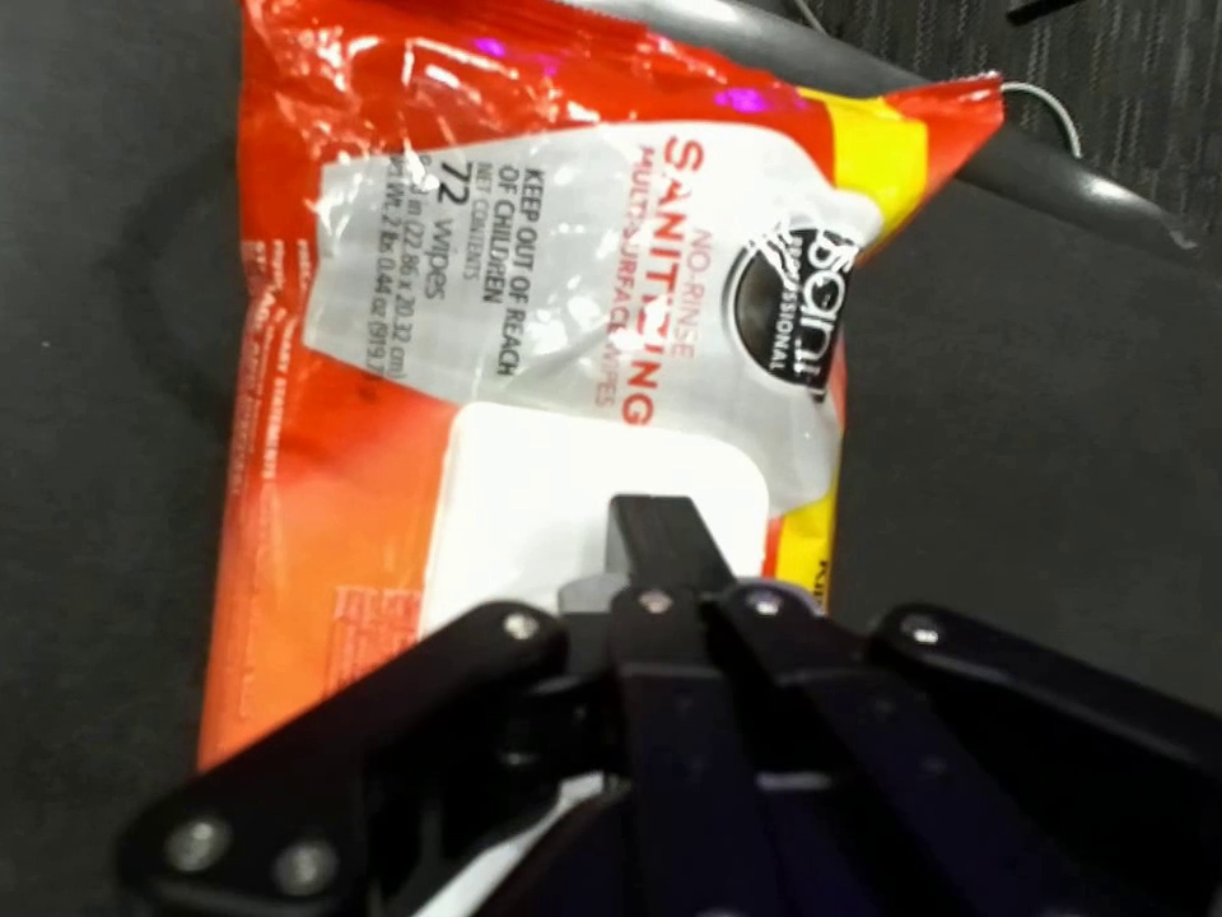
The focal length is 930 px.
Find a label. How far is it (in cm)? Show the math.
Location: (587, 271)
Edges: (325, 169), (834, 341)
Span in pixels = √((834 − 325)² + (341 − 169)²) = 537 px
True span ≈ 10.3 cm
Depth = focal length × true span ÷ span in pixels = 930 × 10.3 ÷ 537 = 17.8 cm
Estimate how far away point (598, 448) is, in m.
0.181
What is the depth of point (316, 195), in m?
0.178
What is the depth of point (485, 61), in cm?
18.0
